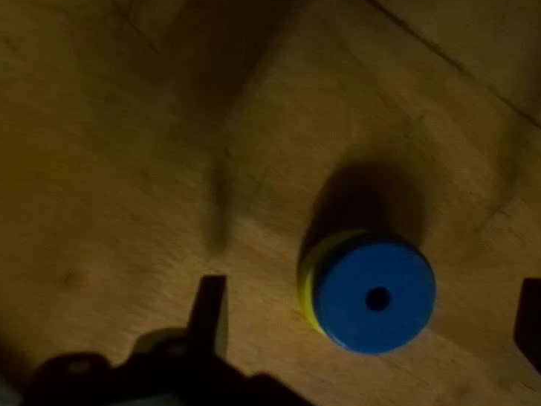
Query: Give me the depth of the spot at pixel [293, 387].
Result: Approximately 18.5 centimetres.
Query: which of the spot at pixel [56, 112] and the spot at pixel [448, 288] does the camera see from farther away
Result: The spot at pixel [448, 288].
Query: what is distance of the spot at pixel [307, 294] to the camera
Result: Approximately 16.1 centimetres.
